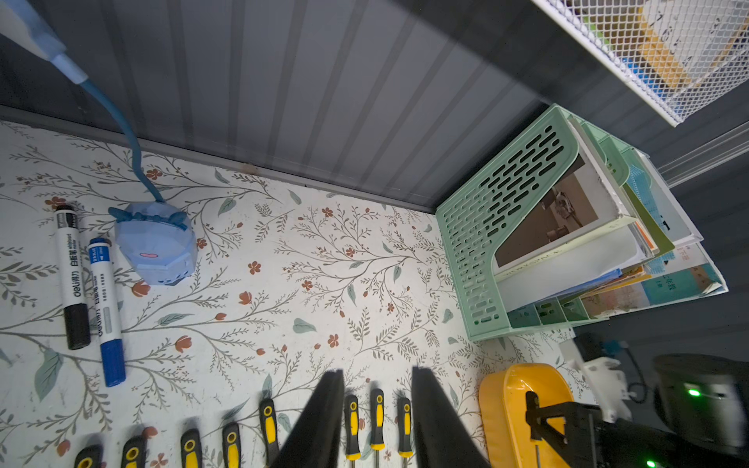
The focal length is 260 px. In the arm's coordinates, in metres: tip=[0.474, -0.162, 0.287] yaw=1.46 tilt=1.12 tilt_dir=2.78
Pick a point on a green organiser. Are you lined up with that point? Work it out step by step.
Green organiser: at (485, 210)
Going straight down, the gripper lands at: (269, 407)
Error right in the image ≈ 0.287 m
Error up in the image ≈ 0.273 m
Image right, in the arm's axes = (cos(yaw), sin(yaw)) = (cos(1.46), sin(1.46)) = (0.111, 0.994)
Image up, in the arm's axes = (-sin(yaw), cos(yaw)) = (-0.994, 0.111)
Move = error right × image right + error up × image up = 0.287 × (0.111, 0.994) + 0.273 × (-0.994, 0.111) = (-0.240, 0.316) m
Target = tip + move = (0.474, -0.162) + (-0.240, 0.316) = (0.234, 0.154) m
Distance to move = √((-0.240)² + 0.316²) = 0.397 m
Lined up (within 0.02 m)? 0.397 ≥ 0.02, so no
